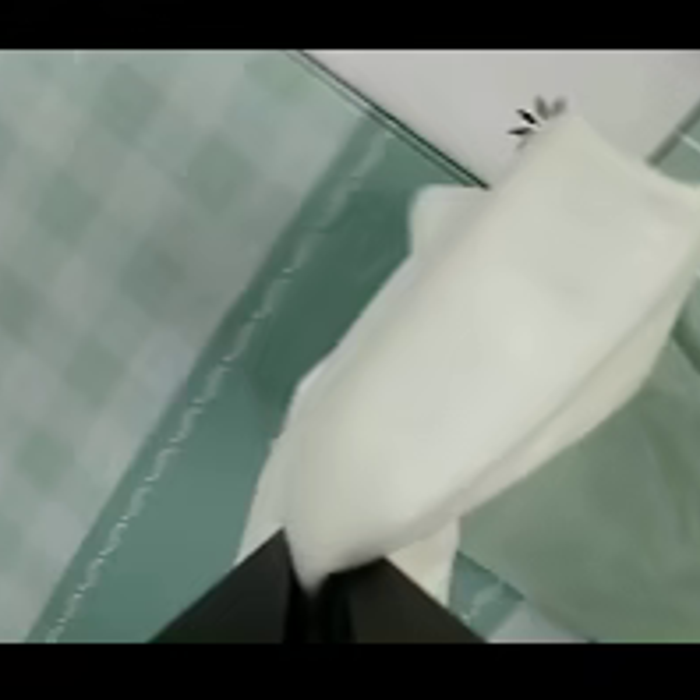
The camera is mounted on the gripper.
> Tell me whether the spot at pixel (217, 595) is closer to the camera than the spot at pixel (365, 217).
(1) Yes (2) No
(1)
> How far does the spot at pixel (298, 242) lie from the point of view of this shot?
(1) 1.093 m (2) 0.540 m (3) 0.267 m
(2)
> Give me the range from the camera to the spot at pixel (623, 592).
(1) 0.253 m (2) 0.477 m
(2)
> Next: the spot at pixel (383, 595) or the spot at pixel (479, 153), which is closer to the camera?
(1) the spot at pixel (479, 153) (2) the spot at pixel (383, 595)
(2)
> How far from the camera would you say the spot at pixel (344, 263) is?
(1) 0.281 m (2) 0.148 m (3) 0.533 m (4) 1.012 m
(3)
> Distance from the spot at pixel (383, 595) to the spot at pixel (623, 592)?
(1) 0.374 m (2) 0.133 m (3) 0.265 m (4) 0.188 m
(1)
